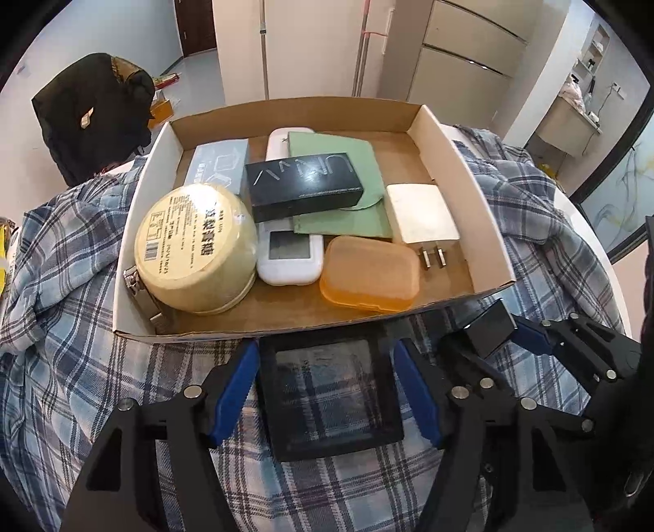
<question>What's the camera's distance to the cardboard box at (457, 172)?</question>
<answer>6.6 inches</answer>
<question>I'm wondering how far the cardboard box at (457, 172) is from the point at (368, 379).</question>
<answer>6.5 inches</answer>
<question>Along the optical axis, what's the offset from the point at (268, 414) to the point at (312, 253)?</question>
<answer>1.0 inches</answer>
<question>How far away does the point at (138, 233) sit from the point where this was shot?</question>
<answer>4.3 inches</answer>
